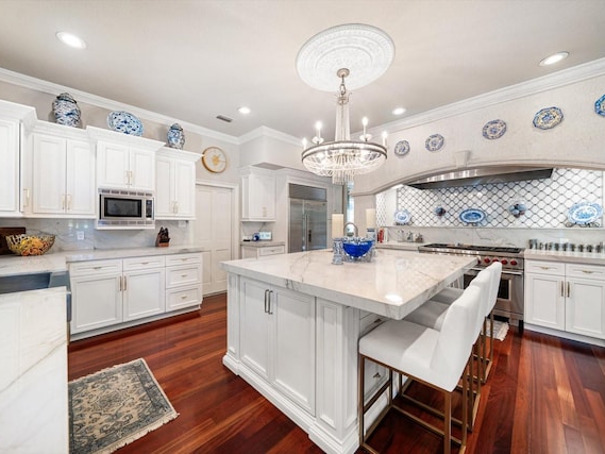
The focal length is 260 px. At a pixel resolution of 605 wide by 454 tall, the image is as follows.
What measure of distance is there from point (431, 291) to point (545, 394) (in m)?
1.49

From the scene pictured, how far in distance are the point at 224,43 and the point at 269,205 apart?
2.90 metres

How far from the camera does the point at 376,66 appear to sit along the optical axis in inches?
77.7

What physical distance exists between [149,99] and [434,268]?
3.74 metres

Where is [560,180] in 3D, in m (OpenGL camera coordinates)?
(3.26, 0.59, -3.38)

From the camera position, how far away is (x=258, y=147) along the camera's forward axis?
171 inches

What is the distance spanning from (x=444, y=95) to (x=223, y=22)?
8.67 ft

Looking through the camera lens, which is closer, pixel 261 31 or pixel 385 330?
pixel 385 330

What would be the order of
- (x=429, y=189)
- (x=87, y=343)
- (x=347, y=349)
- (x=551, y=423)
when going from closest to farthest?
(x=347, y=349), (x=551, y=423), (x=87, y=343), (x=429, y=189)

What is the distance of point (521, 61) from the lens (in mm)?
2565

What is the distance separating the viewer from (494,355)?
2518 millimetres

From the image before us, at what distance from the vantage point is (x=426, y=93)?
3.14 m

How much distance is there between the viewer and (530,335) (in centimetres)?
296

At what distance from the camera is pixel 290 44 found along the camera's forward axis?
7.37 ft

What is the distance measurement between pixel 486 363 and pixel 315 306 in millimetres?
1831

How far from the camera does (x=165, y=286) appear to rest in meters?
3.23

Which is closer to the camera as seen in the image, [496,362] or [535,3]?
[535,3]

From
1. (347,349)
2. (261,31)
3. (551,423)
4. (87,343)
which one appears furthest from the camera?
(87,343)

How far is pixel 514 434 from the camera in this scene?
1.60 metres

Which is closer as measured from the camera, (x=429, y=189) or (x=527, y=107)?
(x=527, y=107)

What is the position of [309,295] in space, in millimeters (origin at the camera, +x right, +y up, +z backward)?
(40, -404, -1530)

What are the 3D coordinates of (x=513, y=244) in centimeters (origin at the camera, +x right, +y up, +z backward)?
(292, -24, -369)

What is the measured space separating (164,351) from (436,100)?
424 cm
